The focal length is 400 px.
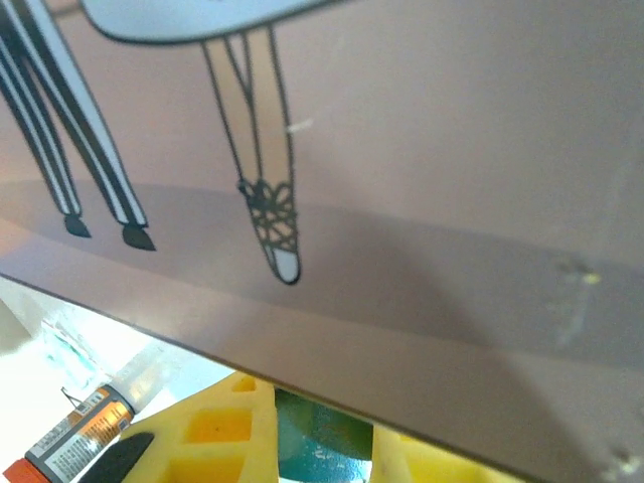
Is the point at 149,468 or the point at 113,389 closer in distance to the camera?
the point at 149,468

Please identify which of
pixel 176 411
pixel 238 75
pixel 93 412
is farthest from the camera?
pixel 93 412

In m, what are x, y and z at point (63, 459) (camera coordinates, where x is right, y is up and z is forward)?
(-0.247, -0.210, 0.378)

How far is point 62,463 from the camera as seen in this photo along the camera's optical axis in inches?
14.82

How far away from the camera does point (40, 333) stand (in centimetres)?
46.9

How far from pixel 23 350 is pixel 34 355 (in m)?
0.016

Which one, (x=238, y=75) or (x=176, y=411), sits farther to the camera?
(x=176, y=411)

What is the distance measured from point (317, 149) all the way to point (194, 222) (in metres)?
0.020

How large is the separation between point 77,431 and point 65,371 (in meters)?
0.102

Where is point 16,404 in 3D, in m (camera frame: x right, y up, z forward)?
(-0.414, -0.222, 0.535)

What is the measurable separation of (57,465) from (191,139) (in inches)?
18.24

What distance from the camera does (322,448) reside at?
8.0cm

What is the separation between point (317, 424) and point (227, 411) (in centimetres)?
2.0

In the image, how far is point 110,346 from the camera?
35.8 centimetres

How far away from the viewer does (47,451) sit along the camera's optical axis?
1.232ft

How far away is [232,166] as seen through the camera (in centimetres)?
4.4

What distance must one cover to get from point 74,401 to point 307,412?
2.162 feet

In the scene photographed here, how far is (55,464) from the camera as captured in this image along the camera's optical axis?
37.3 centimetres

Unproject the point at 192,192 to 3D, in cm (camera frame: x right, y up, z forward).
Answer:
(-1.5, 0.6, 4.8)

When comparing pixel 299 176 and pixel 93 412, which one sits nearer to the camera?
pixel 299 176

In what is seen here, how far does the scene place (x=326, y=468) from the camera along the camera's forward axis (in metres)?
0.081

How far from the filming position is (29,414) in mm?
547

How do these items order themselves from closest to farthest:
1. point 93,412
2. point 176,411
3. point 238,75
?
point 238,75 < point 176,411 < point 93,412
